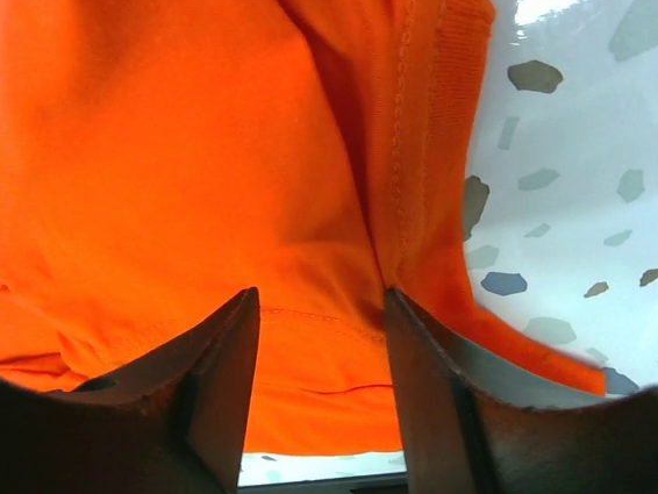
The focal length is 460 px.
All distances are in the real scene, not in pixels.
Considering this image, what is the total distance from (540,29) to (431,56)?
0.093 ft

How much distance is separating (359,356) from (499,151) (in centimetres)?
10.1

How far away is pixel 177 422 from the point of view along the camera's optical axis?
6.8cm

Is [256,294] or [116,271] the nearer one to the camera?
[256,294]

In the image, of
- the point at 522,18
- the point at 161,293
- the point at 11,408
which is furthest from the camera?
the point at 161,293

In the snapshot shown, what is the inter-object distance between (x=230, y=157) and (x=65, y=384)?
192mm

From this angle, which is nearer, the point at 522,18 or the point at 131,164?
the point at 522,18

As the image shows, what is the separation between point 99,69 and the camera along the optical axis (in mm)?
122

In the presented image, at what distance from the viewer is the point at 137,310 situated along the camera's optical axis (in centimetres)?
19.7

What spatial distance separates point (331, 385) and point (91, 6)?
0.547ft

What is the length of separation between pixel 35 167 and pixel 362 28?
0.114m

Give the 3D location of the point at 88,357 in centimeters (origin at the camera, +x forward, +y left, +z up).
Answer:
(22.4, 11.9, -5.5)

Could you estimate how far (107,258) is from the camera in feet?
0.577

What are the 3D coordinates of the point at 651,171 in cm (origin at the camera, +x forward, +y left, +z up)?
(13.0, -9.2, 2.2)

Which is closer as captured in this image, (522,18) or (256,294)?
(522,18)

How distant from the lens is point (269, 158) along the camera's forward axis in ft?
0.455

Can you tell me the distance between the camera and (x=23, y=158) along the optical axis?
0.145 m

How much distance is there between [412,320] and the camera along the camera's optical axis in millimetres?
112

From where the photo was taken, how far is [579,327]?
0.569ft

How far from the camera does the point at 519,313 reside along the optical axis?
0.175 m

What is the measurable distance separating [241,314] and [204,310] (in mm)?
78

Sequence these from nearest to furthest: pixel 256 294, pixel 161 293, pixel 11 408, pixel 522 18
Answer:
pixel 11 408
pixel 522 18
pixel 256 294
pixel 161 293

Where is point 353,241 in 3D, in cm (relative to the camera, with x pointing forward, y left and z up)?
(15.1, -0.8, 0.2)
